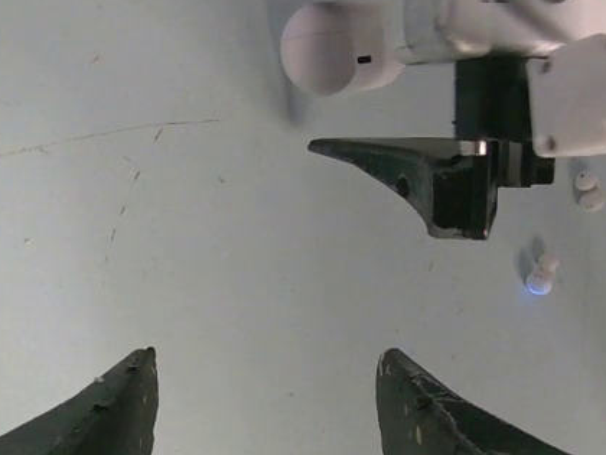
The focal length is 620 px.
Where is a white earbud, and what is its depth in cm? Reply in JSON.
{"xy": [336, 58], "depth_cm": 27.2}
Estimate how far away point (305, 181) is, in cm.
30.1
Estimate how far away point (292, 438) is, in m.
0.33
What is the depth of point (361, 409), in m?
0.35
